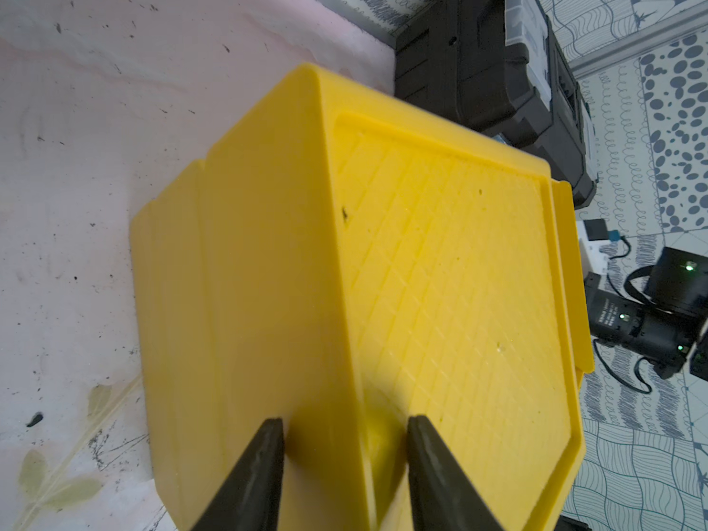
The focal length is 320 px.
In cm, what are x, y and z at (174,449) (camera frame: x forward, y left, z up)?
(18.3, 10.2, -9.8)

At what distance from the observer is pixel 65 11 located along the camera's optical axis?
0.213 meters

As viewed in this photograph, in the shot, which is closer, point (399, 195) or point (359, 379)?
point (359, 379)

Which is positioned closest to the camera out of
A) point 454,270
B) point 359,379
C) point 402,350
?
point 359,379

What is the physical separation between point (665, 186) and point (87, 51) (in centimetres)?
83.3

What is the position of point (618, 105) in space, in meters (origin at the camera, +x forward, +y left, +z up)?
(0.620, -0.508, 0.288)

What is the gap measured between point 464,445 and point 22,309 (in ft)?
0.834

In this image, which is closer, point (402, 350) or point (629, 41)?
point (402, 350)

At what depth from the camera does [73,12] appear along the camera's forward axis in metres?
0.216

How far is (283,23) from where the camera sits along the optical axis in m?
0.342

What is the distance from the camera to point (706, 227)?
0.553 meters

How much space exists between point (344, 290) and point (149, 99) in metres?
0.265

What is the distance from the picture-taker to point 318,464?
0.085 meters

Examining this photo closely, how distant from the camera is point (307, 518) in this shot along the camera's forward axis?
90 mm

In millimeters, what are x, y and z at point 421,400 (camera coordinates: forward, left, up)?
(105, -22, -41)

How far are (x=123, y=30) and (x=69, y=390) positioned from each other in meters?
0.246

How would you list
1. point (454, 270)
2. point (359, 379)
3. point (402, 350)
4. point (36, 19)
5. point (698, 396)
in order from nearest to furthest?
point (359, 379) → point (402, 350) → point (454, 270) → point (36, 19) → point (698, 396)

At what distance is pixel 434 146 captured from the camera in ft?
0.384

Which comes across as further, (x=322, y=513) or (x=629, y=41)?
(x=629, y=41)

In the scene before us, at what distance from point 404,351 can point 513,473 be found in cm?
9.8

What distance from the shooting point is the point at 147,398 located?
0.729ft

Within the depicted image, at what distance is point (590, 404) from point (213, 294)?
2.723 ft

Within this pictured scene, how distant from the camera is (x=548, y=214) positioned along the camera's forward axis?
0.202 m
